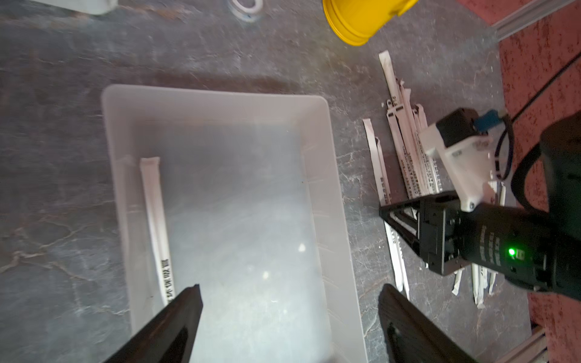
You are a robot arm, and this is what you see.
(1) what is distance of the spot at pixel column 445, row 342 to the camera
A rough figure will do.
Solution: Maybe 6 cm.
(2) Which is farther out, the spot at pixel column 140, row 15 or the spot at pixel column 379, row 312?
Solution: The spot at pixel column 140, row 15 is the more distant one.
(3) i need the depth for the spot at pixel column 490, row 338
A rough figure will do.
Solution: Close to 39 cm.
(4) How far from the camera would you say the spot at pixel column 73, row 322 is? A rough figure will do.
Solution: Maybe 15 cm.
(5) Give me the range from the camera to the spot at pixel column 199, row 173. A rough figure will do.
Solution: Estimated at 19 cm.
